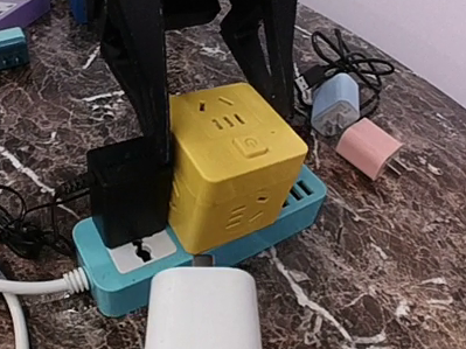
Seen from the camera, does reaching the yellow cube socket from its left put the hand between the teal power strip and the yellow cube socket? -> yes
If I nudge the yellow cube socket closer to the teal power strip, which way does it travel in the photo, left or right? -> left
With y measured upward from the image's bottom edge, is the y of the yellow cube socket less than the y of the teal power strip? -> no
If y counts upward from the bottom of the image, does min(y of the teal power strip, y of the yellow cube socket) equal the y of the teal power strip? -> yes
